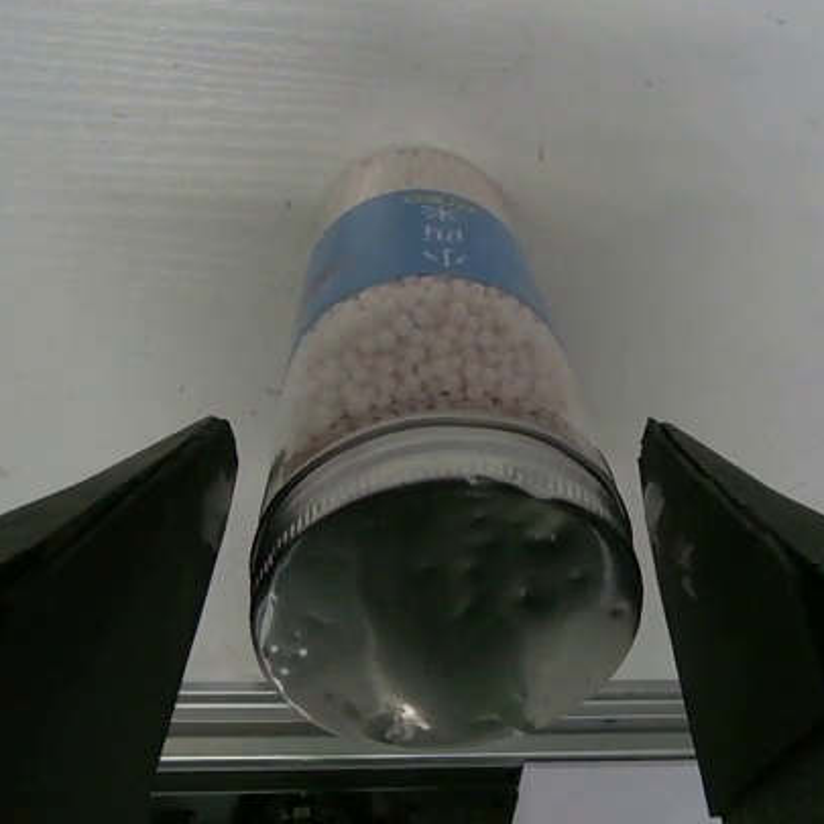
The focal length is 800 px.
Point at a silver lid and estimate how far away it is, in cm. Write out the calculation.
Position in the image: (450, 580)
Edge pixels: (253, 593), (639, 573)
Apparent size = sqrt((639 - 253)^2 + (593 - 573)^2) = 387 px
Actual size ≈ 5.4 cm
Depth = focal length * actual size / apparent size = 800 * 5.4 / 387 = 11.2 cm
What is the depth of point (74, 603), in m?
0.092
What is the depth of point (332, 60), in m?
0.215
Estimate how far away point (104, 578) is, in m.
0.099
